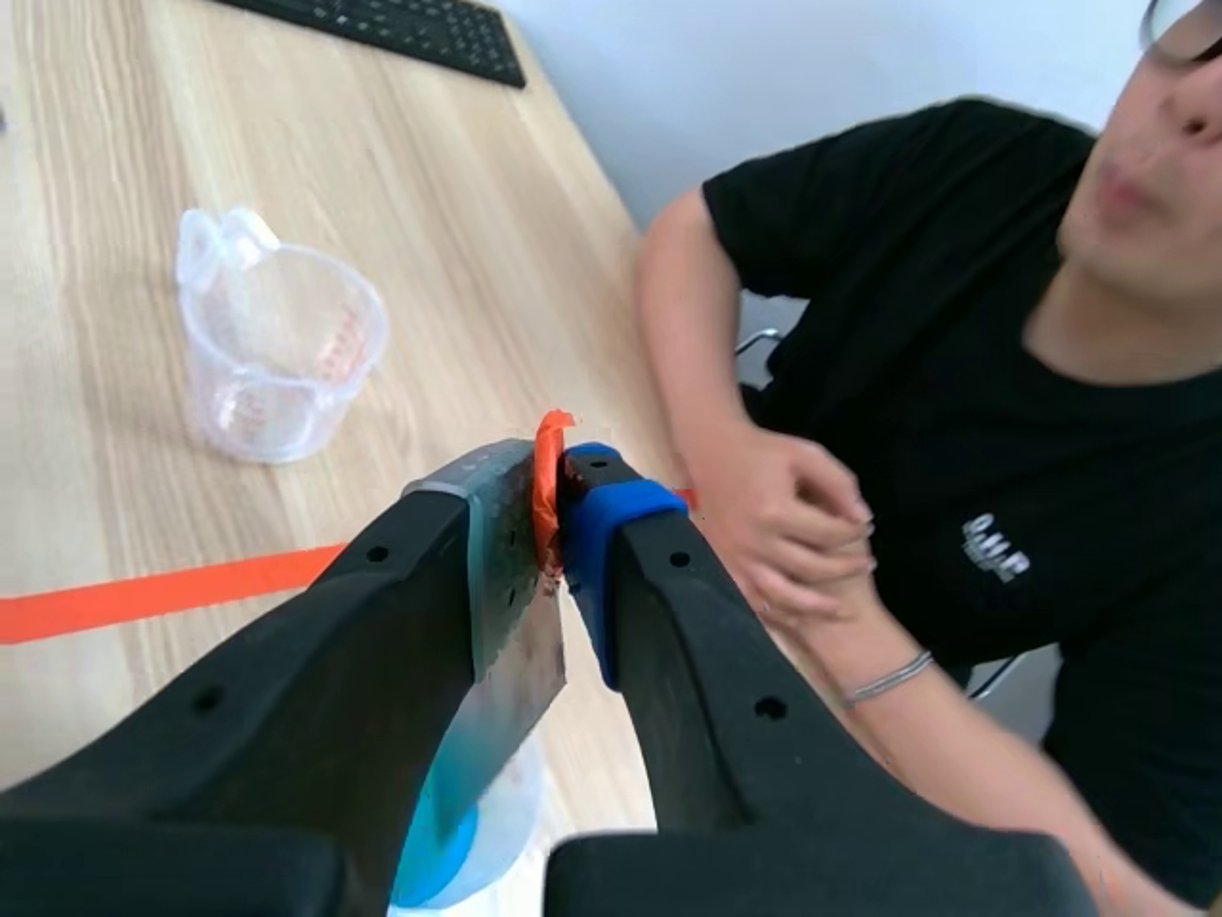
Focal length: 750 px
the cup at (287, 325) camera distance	41 centimeters
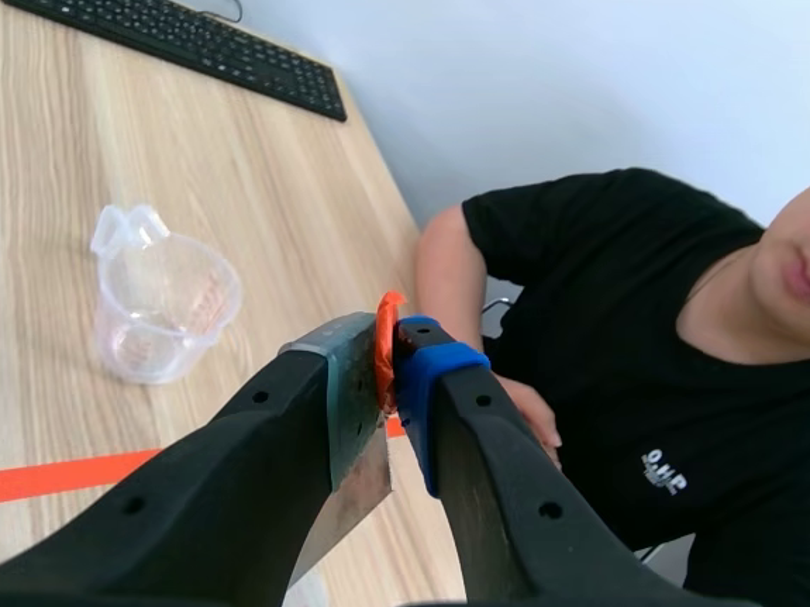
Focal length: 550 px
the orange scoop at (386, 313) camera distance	12 centimeters
